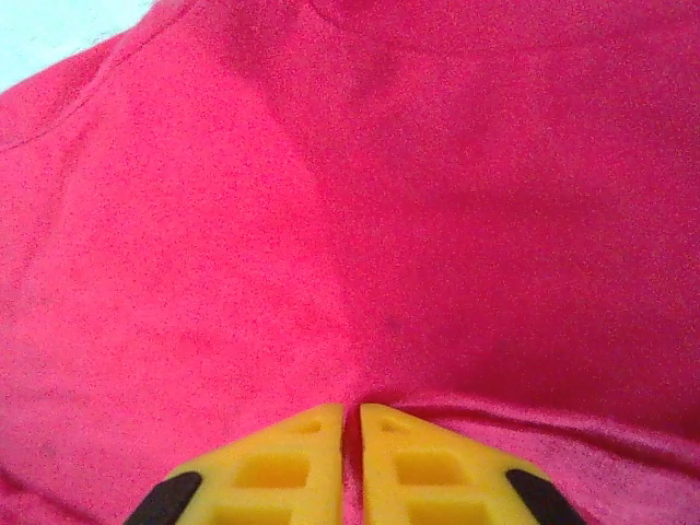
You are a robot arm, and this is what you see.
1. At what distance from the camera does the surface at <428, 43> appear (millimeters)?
96 mm.
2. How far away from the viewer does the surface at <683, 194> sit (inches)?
3.1 in.
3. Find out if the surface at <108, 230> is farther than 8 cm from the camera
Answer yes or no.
Yes.
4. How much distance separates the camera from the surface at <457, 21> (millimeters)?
93 mm.
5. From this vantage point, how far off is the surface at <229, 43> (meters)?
0.117 m.
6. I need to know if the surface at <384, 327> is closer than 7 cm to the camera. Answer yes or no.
No.
